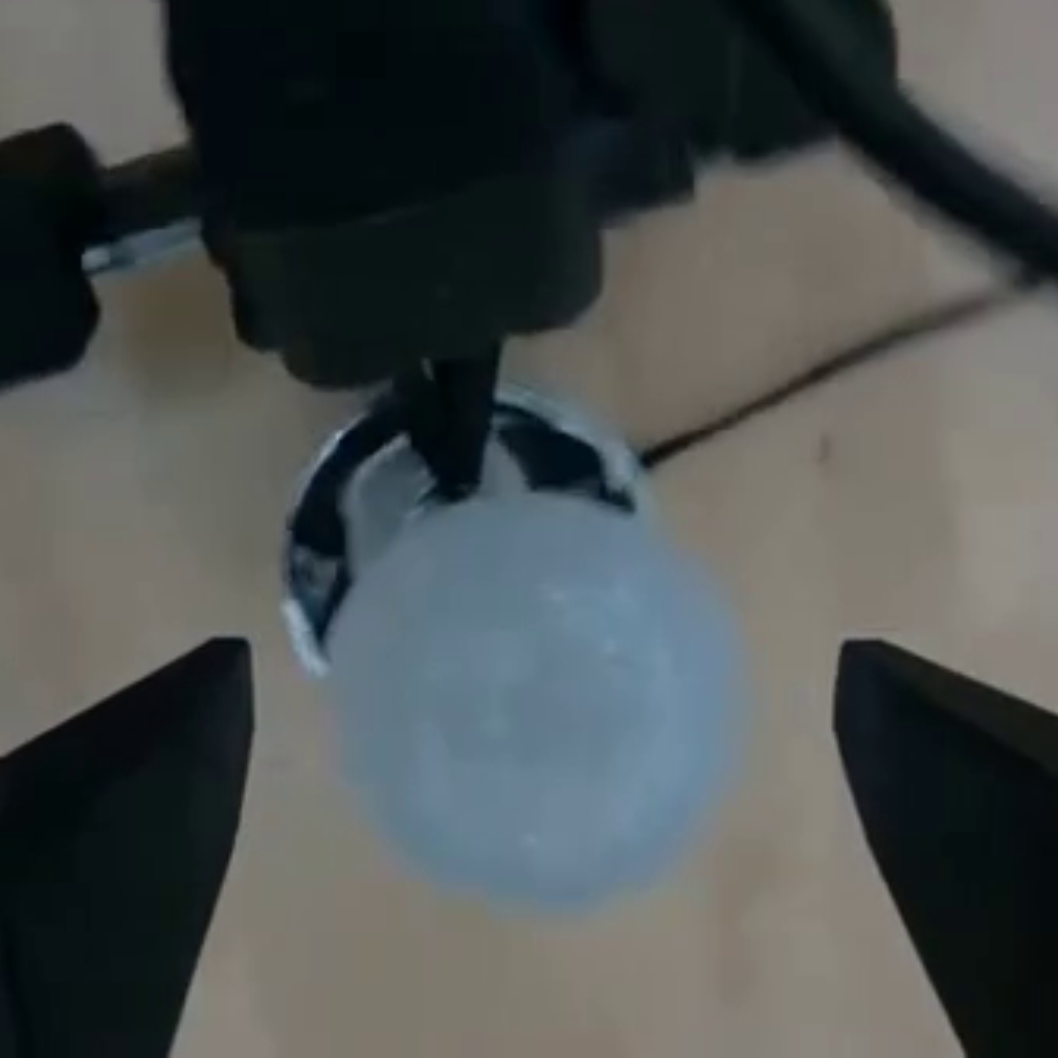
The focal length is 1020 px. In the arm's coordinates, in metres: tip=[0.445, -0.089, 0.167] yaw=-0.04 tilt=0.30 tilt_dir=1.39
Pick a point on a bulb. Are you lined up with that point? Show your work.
Bulb: pixel (532, 651)
Spot straight below the gripper: (516, 629)
Gap right in the image ≈ 0.002 m
Gap up in the image ≈ -0.003 m
Image right, in the arm's axes = (cos(yaw), sin(yaw)) = (cos(-0.04), sin(-0.04)) = (0.999, -0.040)
Image up, in the arm's axes = (-sin(yaw), cos(yaw)) = (0.040, 0.999)
Move = gap right * image right + gap up * image up = 0.002 * (0.999, -0.040) + (-0.003) * (0.040, 0.999) = (0.002, -0.003) m
Goal = tip + move = (0.445, -0.089) + (0.002, -0.003) = (0.447, -0.092) m
Length of the move = sqrt(0.002^2 + (-0.003)^2) = 0.004 m
Lined up (within 0.02 m)? 0.004 < 0.02, so yes
